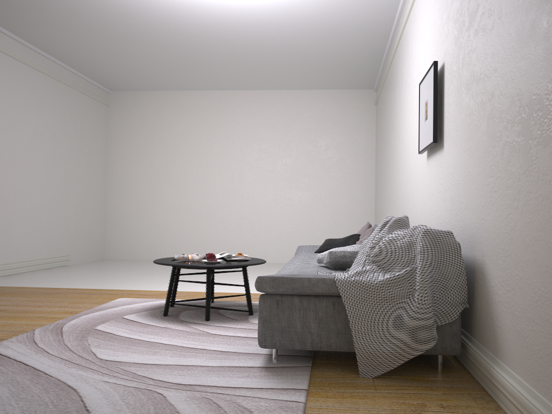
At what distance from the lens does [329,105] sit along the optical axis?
8804 millimetres

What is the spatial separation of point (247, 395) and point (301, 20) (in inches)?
188

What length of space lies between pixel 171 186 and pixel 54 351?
6429 millimetres

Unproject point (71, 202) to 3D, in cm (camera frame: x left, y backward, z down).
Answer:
(370, -790, -8)

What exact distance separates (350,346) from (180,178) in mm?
7039

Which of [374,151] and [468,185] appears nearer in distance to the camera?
[468,185]

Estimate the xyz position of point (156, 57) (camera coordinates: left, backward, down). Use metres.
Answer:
(2.10, -7.20, -2.26)

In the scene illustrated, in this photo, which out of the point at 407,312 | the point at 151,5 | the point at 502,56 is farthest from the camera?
the point at 151,5

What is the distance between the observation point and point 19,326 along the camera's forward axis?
3.44 metres

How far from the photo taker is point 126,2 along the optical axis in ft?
17.6

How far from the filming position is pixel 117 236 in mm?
9067

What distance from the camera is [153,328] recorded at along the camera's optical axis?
11.1 ft

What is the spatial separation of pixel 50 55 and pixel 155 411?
682cm

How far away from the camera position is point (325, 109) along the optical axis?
8.81 m

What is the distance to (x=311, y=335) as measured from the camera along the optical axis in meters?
2.54

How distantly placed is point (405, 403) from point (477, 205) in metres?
1.07

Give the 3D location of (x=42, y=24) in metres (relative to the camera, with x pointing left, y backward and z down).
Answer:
(3.18, -6.01, -2.30)

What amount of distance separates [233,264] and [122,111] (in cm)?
651

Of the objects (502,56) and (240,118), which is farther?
(240,118)

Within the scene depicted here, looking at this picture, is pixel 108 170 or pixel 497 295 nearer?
pixel 497 295

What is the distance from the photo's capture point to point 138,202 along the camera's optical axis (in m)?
9.05

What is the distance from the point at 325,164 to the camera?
28.8 ft

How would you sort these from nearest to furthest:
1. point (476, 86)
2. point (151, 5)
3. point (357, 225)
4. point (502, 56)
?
1. point (502, 56)
2. point (476, 86)
3. point (151, 5)
4. point (357, 225)
